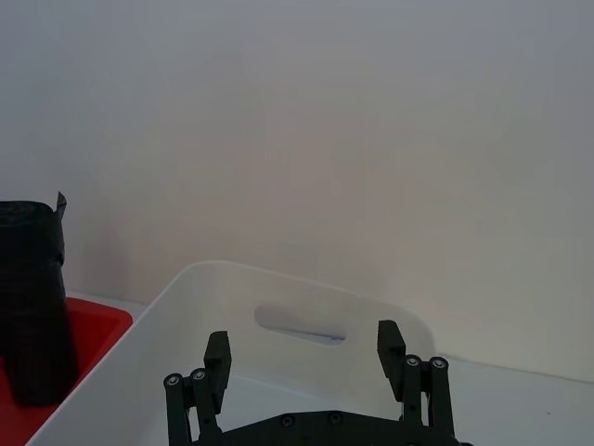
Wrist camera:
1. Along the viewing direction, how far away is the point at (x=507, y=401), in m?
0.361 m.
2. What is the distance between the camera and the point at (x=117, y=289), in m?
0.401 m.
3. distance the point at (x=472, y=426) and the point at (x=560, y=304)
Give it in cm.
14.4 cm.
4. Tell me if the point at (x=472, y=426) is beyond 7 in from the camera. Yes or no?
Yes.
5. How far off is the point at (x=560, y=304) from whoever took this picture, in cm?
35.2 cm.
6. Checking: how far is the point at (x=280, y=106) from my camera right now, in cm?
28.9 cm.
